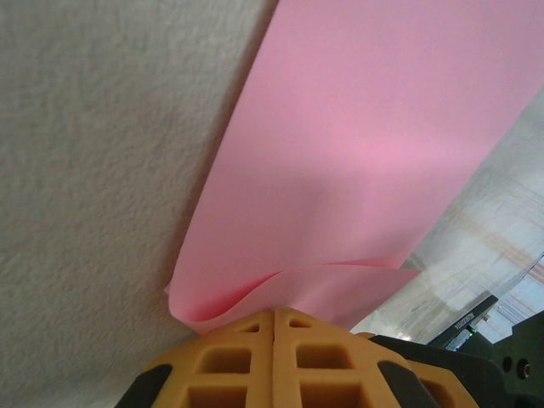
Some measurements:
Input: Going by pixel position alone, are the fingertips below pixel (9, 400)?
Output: No.
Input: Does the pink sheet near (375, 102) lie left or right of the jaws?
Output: Right.
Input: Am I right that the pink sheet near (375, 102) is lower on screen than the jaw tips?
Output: No.
